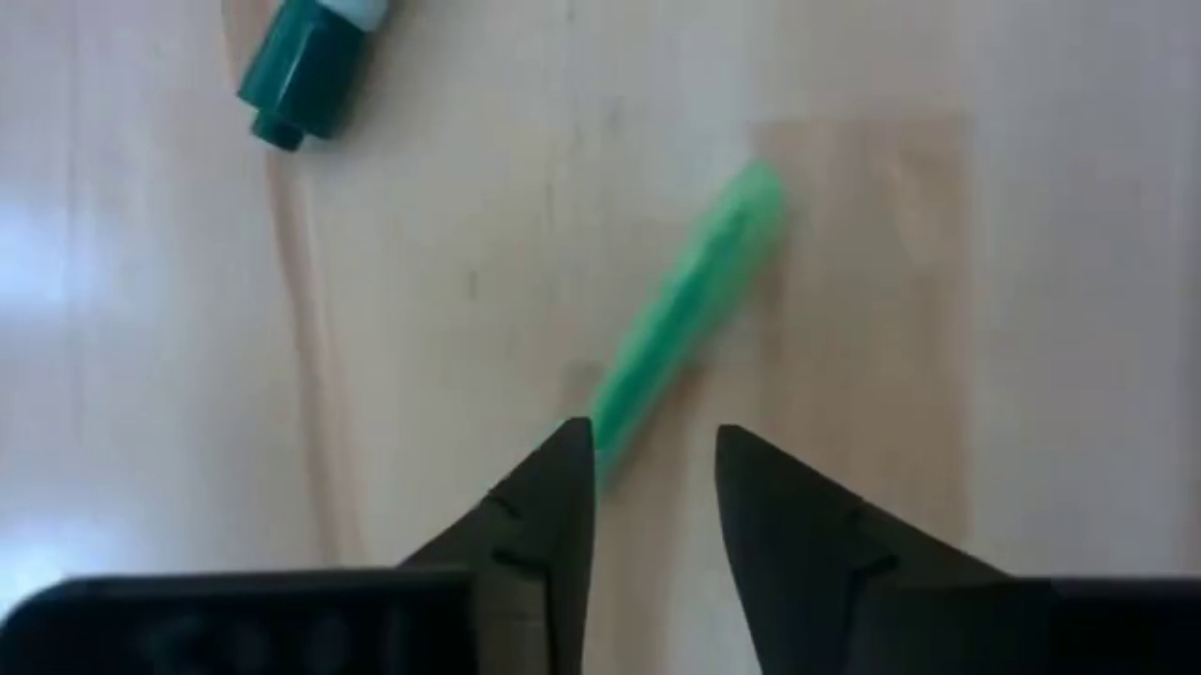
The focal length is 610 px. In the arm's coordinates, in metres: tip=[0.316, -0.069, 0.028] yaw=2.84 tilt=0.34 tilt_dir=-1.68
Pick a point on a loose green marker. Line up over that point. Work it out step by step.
Loose green marker: pixel (684, 314)
Where the gripper would land: (660, 430)
Gap right in the picture ~ 0.005 m
Gap up in the picture ~ 0.025 m
Picture right, in the arm's axes = (cos(yaw), sin(yaw)) = (cos(2.84), sin(2.84)) = (-0.955, 0.297)
Picture up, in the arm's axes = (-sin(yaw), cos(yaw)) = (-0.297, -0.955)
Move = gap right * picture right + gap up * picture up = 0.005 * (-0.955, 0.297) + 0.025 * (-0.297, -0.955) = (-0.012, -0.022) m
New position = tip + move = (0.316, -0.069) + (-0.012, -0.022) = (0.304, -0.091) m
Distance to move = sqrt((-0.012)**2 + (-0.022)**2) = 0.025 m
Already lined up (within 0.02 m)? 0.025 >= 0.02, so no
